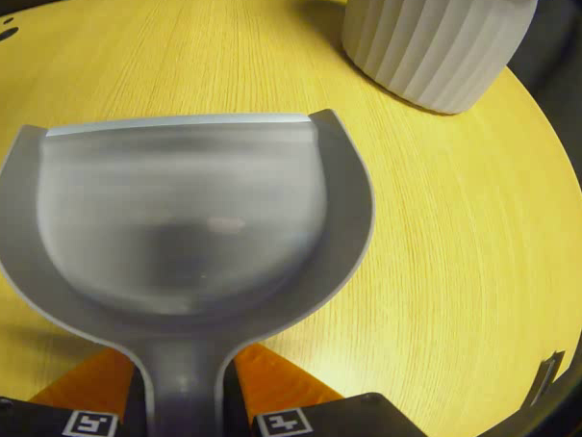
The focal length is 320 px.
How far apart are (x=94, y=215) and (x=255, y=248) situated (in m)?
0.09

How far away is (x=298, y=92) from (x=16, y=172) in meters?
0.25

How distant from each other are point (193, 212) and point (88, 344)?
0.366ft

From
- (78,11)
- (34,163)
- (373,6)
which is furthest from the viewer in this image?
(78,11)

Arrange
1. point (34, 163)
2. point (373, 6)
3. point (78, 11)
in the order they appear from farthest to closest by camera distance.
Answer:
point (78, 11), point (373, 6), point (34, 163)

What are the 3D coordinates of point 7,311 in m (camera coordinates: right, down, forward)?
(-0.178, 0.078, 0.130)

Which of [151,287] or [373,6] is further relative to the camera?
[373,6]

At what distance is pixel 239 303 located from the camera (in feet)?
0.49

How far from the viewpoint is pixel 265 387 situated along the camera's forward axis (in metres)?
0.10

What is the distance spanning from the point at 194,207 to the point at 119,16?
0.41 m

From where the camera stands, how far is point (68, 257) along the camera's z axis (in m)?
0.13

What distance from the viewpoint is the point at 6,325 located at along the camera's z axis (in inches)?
4.93

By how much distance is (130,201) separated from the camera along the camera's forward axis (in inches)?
6.03

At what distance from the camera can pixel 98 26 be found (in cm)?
29.5

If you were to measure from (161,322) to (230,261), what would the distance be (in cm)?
5.1

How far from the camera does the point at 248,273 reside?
0.16 metres

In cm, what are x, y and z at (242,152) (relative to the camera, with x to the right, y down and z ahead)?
(-2.7, -4.3, 17.3)

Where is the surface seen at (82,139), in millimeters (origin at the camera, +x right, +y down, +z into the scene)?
(-121, -55, 146)

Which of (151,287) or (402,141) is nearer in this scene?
(151,287)

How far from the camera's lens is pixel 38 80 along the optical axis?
0.750ft

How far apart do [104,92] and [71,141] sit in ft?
0.42

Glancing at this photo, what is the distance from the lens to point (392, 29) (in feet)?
0.76
